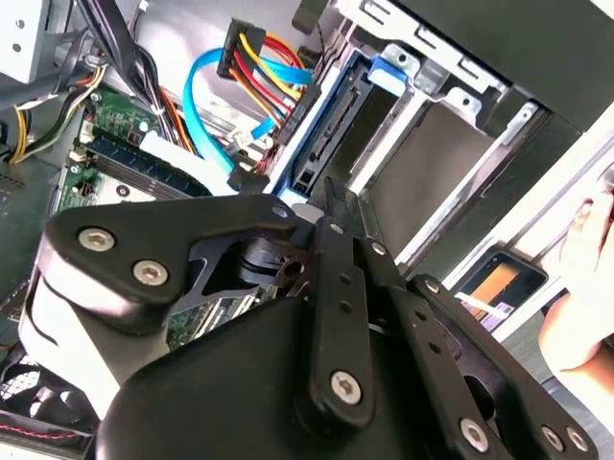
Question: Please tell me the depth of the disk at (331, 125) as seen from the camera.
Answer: Around 7.2 in.

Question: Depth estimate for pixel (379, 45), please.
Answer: Around 6.4 in.

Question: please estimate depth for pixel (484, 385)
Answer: Around 3.8 in.

